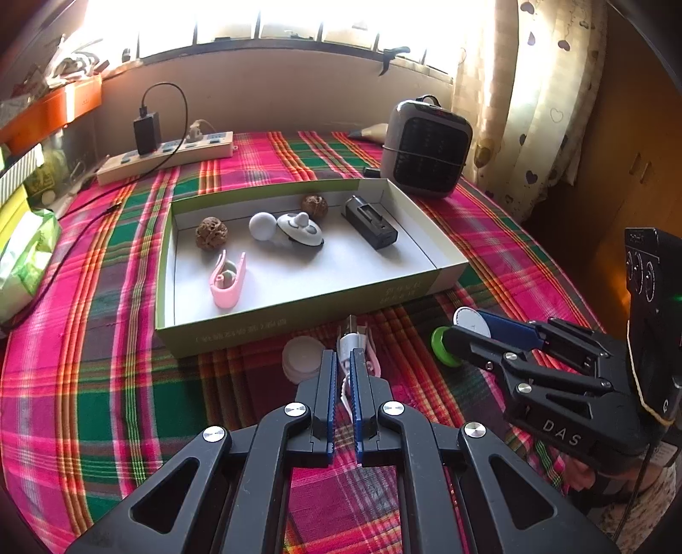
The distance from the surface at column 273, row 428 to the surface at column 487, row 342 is 12.2 cm.
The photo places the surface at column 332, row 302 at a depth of 16.8 cm.
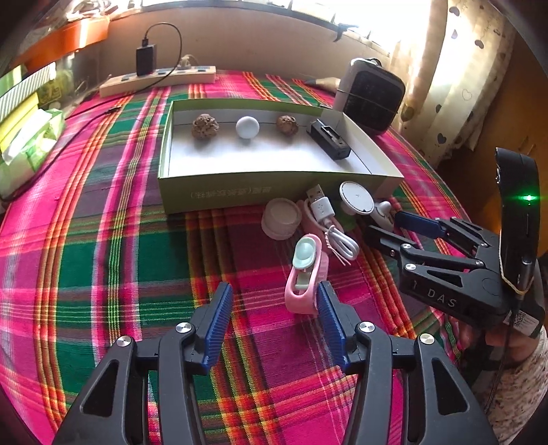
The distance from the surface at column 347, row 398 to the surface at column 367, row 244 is 12.7 cm.
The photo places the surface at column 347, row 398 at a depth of 9.9 cm.
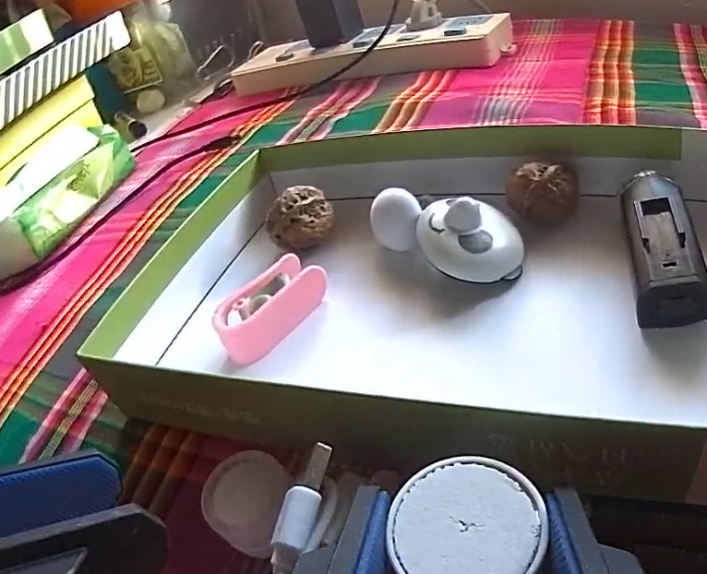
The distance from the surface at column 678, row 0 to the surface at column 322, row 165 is 43.4 cm.
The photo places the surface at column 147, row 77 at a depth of 61.5 cm.
